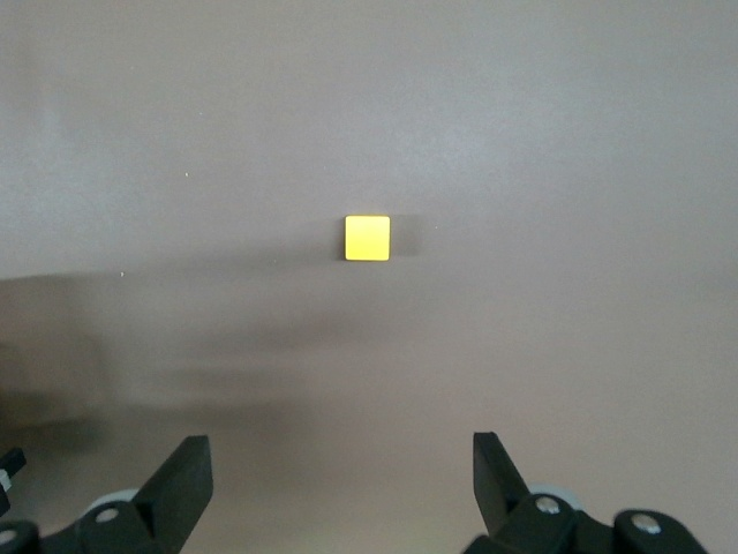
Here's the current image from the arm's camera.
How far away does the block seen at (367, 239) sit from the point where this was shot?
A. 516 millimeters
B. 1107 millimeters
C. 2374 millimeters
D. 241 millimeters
A
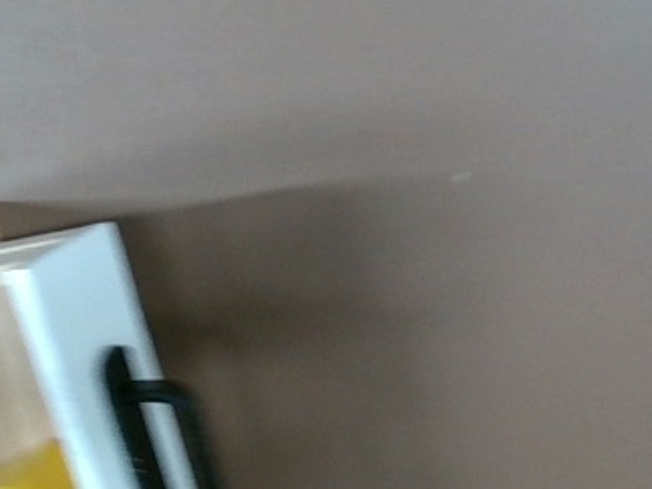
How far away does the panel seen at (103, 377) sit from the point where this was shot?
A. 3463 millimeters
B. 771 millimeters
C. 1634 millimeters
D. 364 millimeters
D
